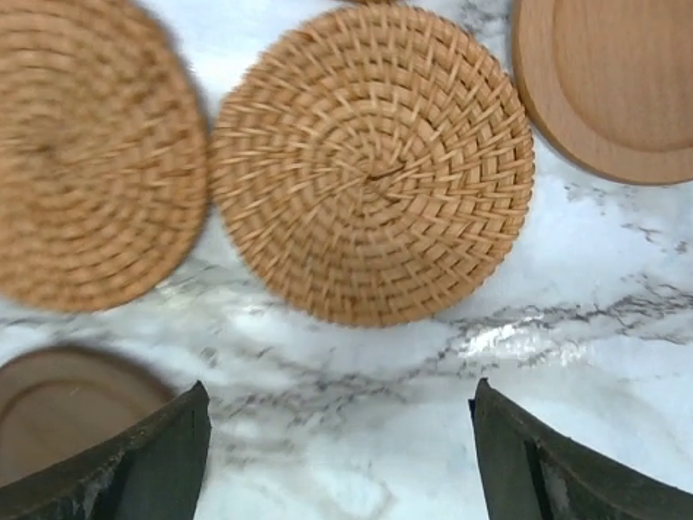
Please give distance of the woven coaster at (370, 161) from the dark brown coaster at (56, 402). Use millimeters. Straight line: 144 mm.
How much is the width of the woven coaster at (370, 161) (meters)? The woven coaster at (370, 161): about 0.098 m.
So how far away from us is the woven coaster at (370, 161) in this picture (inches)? That's 6.9 in.
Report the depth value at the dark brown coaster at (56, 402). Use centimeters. Approximately 21.1 cm.
